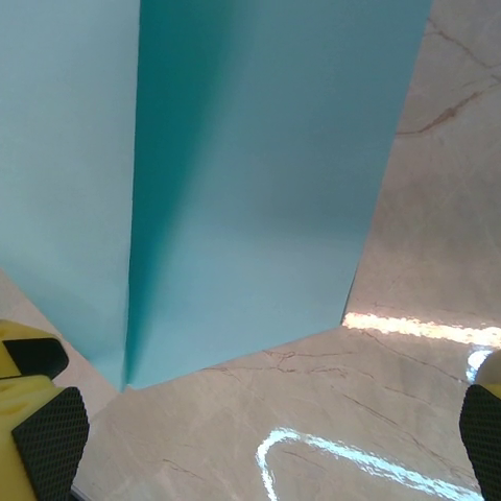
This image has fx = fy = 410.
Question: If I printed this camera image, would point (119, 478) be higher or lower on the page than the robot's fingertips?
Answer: Point (119, 478) is lower in the camera image.

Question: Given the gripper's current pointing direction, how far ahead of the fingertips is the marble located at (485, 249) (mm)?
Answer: Still 8mm.

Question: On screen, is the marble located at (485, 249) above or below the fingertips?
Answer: In the shot, the marble located at (485, 249) is above the fingertips.

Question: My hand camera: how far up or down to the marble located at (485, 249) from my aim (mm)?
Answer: Around 36mm up, I think.

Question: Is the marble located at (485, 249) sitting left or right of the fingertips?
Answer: Easy: right.

